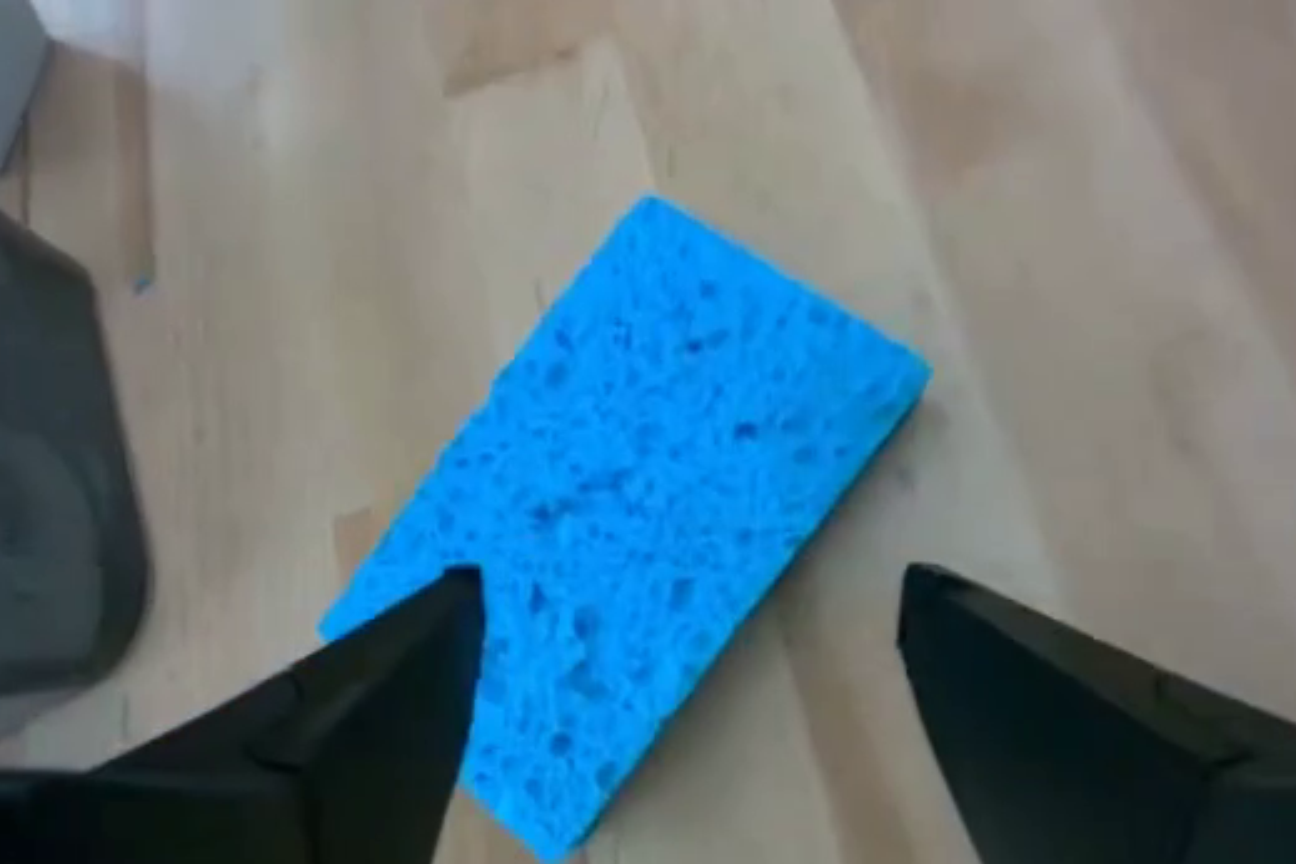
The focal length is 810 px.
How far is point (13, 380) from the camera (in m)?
0.176
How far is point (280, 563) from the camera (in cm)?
17.5
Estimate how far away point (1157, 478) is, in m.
0.130
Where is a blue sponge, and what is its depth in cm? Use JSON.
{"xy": [700, 400], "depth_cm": 13.7}
